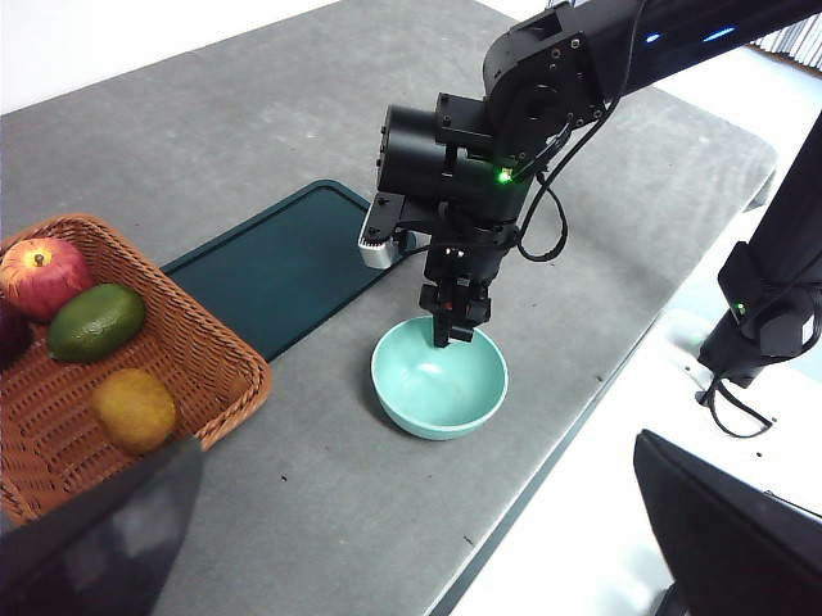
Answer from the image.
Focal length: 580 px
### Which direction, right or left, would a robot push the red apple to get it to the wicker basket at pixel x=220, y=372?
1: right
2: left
1

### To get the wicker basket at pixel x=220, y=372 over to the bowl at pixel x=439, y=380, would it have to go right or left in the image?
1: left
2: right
2

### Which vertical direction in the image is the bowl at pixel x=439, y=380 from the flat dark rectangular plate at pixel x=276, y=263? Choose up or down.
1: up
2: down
2

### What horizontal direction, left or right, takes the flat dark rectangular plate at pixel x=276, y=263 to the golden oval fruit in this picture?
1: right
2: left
2

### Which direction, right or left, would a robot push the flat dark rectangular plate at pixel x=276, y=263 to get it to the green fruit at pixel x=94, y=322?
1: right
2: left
2

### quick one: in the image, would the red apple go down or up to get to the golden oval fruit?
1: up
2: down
2

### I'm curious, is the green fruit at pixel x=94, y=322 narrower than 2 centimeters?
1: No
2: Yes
1

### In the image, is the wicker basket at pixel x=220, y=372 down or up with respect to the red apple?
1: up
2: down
2

